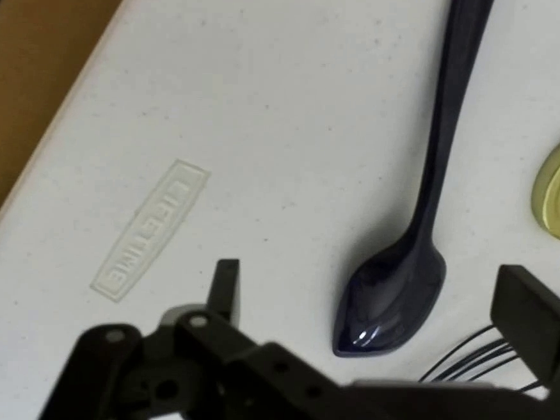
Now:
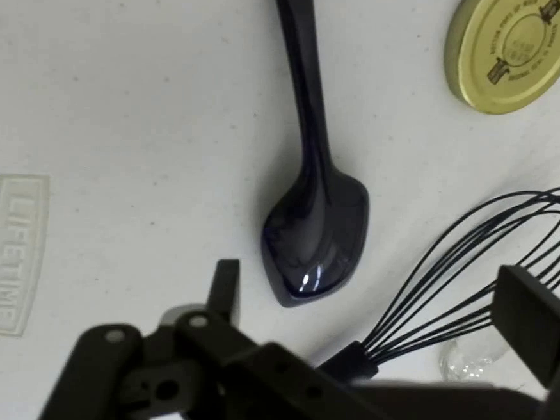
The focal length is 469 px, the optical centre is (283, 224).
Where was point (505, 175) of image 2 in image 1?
hidden
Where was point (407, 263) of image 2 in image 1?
[447, 351]
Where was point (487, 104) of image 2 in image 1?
[559, 229]
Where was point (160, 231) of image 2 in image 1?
[268, 249]
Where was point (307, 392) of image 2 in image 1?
on the gripper
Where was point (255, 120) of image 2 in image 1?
[377, 182]
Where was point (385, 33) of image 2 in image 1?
[497, 148]
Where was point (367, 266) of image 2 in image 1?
[411, 343]
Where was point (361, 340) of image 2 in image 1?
hidden
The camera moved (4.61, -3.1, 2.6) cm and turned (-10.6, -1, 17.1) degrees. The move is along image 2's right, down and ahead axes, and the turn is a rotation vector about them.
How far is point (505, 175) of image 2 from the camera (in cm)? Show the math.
Same point in image 1: hidden, so can't triangulate
Estimated depth ~ 26.0 cm
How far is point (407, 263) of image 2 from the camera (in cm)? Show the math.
Same point in image 1: (447, 351)
Lens distortion: small
Corrected for the turn = (447, 351) rotated by (10.6, 1, -17.1) degrees = (469, 210)
Disparity in x = 469 - 407 = 62 px
Pixels from centre = 469 - 283 = 186 px
Depth = (focal length * move right - pixels from centre * move ahead) / disparity = (469 * 4.61 - 186 * 2.6) / 62 = (2162.09 - 483.6) / 62 = 1678.49 / 62 = 27.1 cm
